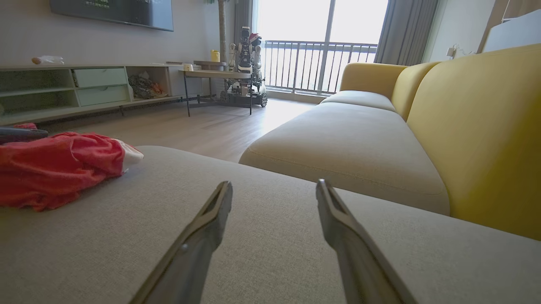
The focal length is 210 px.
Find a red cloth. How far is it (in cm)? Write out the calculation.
Location: (53, 166)
Edges: (54, 135), (66, 203)
Span in pixels = sqrt((66 - 54)^2 + (203 - 135)^2) = 69 px
Real span: about 9.3 cm
Distance = focal length * real span / span in pixels = 210 * 9.3 / 69 = 28.3 cm
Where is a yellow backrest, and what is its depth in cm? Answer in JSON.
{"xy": [474, 120], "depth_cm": 50.9}
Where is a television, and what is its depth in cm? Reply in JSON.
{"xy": [145, 13], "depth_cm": 223.5}
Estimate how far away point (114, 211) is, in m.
0.267
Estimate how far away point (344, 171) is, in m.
0.532
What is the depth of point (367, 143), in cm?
67.3
